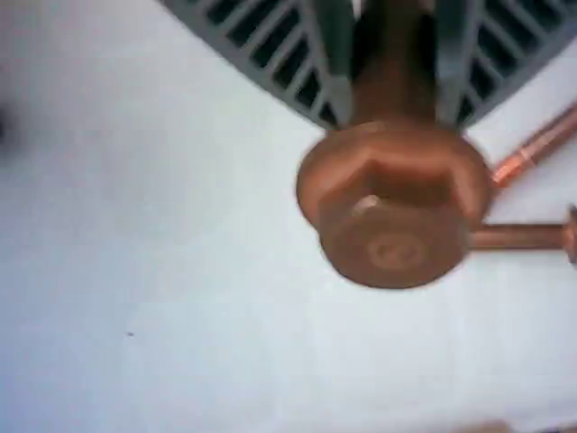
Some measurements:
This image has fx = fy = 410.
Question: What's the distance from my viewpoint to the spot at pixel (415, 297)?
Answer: 0.306 metres

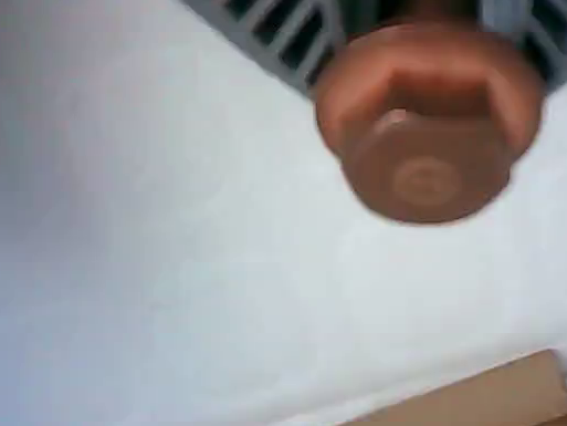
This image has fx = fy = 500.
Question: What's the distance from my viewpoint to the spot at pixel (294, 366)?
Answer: 0.316 metres

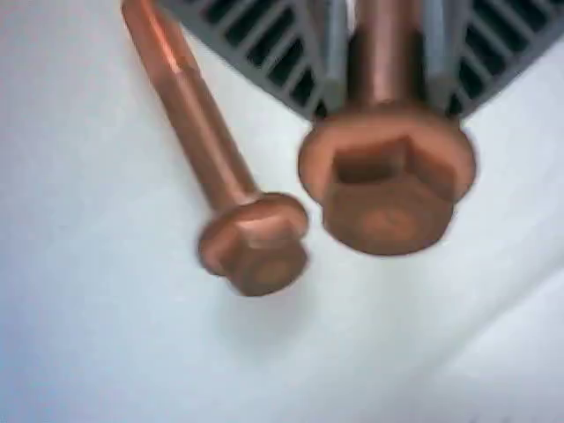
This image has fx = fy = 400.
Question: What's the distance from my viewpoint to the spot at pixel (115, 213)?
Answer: 0.169 metres

